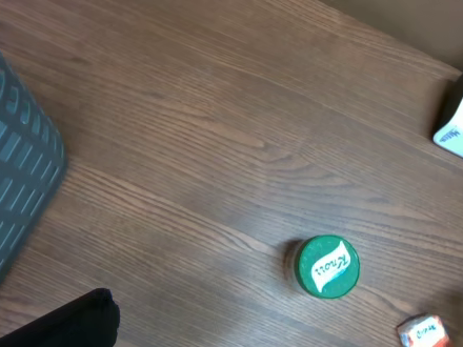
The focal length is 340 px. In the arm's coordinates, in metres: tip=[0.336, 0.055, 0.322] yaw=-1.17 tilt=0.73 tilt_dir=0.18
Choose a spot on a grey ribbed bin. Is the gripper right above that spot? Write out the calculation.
Grey ribbed bin: at (3, 144)
Where the gripper would land: (226, 283)
Offset right in the picture: about -0.180 m
Offset up in the picture: about 0.103 m
Picture right, in the arm's axes = (cos(yaw), sin(yaw)) = (cos(-1.17), sin(-1.17)) = (0.390, -0.921)
Picture up, in the arm's axes = (-sin(yaw), cos(yaw)) = (0.921, 0.390)
Move = offset right * picture right + offset up * picture up = -0.180 * (0.390, -0.921) + 0.103 * (0.921, 0.390) = (0.025, 0.206) m
Goal = tip + move = (0.336, 0.055) + (0.025, 0.206) = (0.361, 0.261) m
Distance to move = sqrt(0.025^2 + 0.206^2) = 0.208 m
Lined up (within 0.02 m)? 0.208 >= 0.02, so no
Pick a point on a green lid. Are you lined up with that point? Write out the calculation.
Green lid: at (326, 261)
Where the gripper would land: (226, 283)
Offset right in the picture: about 0.096 m
Offset up in the picture: about 0.024 m
Picture right, in the arm's axes = (cos(yaw), sin(yaw)) = (cos(-1.17), sin(-1.17)) = (0.390, -0.921)
Picture up, in the arm's axes = (-sin(yaw), cos(yaw)) = (0.921, 0.390)
Move = offset right * picture right + offset up * picture up = 0.096 * (0.390, -0.921) + 0.024 * (0.921, 0.390) = (0.060, -0.079) m
Goal = tip + move = (0.336, 0.055) + (0.060, -0.079) = (0.396, -0.024) m
Distance to move = sqrt(0.060^2 + (-0.079)^2) = 0.099 m
Lined up (within 0.02 m)? 0.099 >= 0.02, so no
